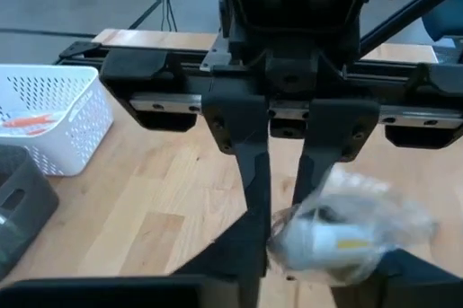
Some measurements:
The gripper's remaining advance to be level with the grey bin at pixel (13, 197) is 7 inches.
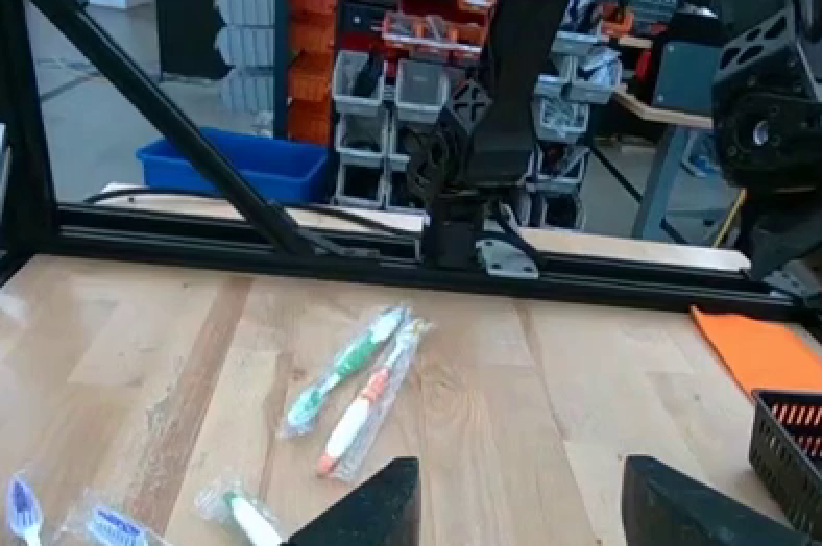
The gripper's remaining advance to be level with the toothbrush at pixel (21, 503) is 7 inches.
